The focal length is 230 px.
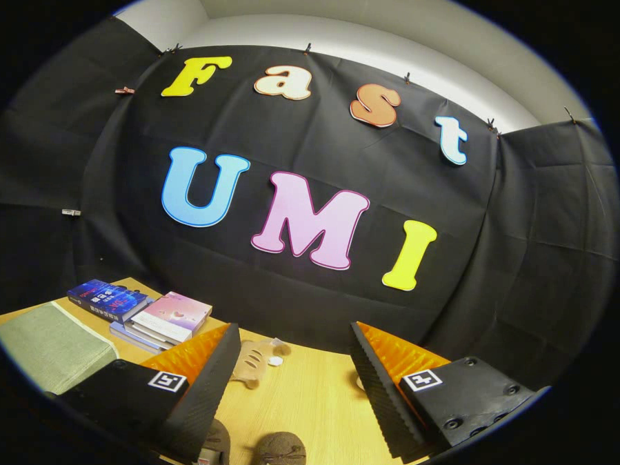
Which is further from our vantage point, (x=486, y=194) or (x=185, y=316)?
(x=486, y=194)

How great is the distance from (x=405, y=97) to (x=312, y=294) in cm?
104.7

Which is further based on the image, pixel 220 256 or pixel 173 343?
pixel 220 256

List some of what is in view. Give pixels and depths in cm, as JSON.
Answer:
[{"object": "table", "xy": [301, 399], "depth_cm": 41.0}]

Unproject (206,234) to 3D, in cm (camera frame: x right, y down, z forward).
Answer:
(-36.0, 0.9, 73.3)

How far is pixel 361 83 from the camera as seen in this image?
0.76 metres

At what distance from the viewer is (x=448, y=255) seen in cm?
83.1

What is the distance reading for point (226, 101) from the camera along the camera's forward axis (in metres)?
0.70

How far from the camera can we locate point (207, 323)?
2.163ft

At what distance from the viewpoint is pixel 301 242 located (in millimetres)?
761

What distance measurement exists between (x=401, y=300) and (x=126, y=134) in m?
1.45

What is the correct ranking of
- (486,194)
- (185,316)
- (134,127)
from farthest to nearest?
1. (486,194)
2. (134,127)
3. (185,316)

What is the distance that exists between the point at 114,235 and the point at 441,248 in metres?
1.41

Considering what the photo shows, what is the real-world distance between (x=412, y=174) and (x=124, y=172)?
1.19 meters

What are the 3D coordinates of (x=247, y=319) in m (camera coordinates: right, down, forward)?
(-0.226, 0.370, 0.757)

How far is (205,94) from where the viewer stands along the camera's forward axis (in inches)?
27.18

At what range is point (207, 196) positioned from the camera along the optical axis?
723 mm

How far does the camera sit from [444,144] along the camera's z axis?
81.3 cm
